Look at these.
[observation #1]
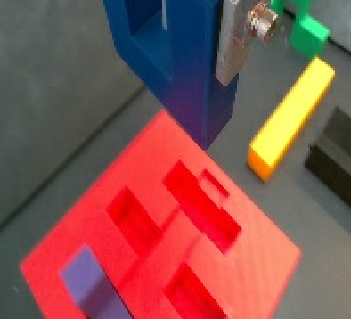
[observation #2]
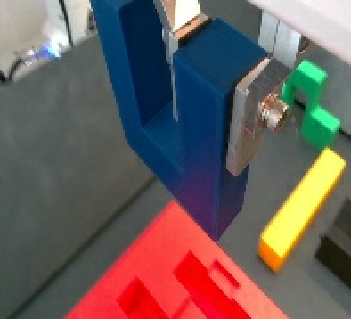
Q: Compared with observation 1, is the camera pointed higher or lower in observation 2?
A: Higher.
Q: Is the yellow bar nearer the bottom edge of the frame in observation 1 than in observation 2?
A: No.
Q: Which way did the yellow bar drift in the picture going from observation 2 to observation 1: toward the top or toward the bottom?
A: Toward the top.
